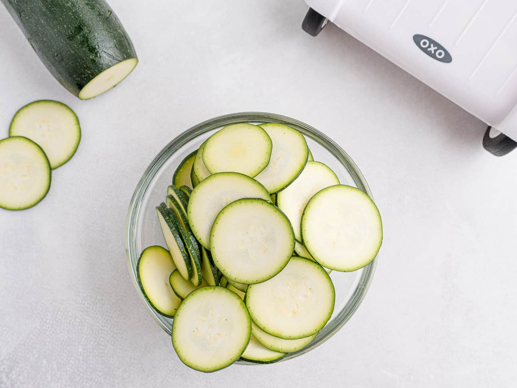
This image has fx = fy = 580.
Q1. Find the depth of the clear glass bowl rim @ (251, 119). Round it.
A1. The z-distance from the camera to the clear glass bowl rim @ (251, 119) is 37 cm.

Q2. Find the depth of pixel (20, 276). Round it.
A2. The z-distance from the camera to pixel (20, 276) is 42 cm.

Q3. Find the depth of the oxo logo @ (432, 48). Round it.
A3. The z-distance from the camera to the oxo logo @ (432, 48) is 38 cm.

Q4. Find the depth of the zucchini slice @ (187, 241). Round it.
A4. The z-distance from the camera to the zucchini slice @ (187, 241) is 32 cm.

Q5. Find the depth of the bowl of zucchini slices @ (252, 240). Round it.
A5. The z-distance from the camera to the bowl of zucchini slices @ (252, 240) is 32 cm.

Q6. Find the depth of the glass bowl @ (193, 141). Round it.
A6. The z-distance from the camera to the glass bowl @ (193, 141) is 38 cm.

